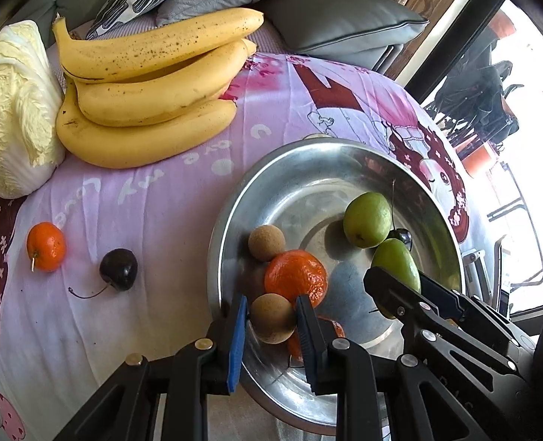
The estimated depth of the spot at (332, 335) from the camera is 8.4 centimeters.
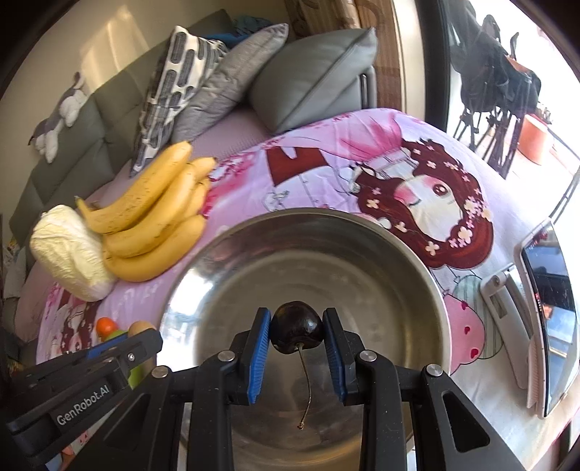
The estimated depth of the spot at (206, 372) from the camera is 6.6 centimeters.
